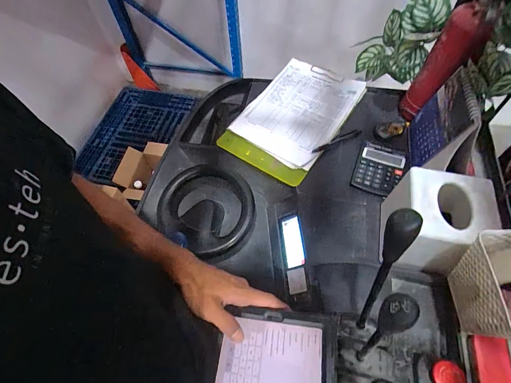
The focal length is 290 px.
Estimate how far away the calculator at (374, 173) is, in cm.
61.4
